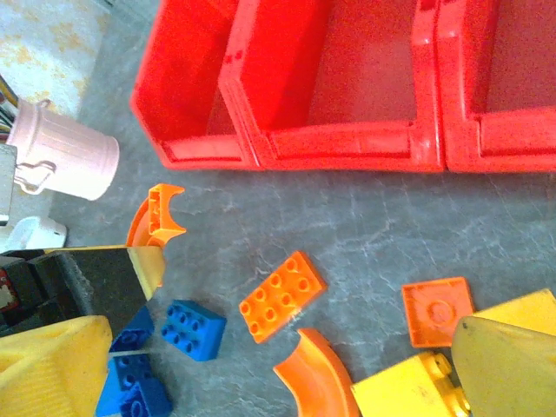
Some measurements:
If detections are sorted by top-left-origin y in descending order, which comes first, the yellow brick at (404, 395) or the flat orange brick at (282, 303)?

The yellow brick.

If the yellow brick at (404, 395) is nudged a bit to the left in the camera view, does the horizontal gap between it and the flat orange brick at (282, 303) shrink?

Yes.

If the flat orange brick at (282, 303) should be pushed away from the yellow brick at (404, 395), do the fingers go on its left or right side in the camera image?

Right.

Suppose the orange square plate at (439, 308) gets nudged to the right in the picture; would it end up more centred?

No.

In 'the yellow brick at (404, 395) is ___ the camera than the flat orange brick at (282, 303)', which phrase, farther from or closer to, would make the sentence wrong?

Farther from.

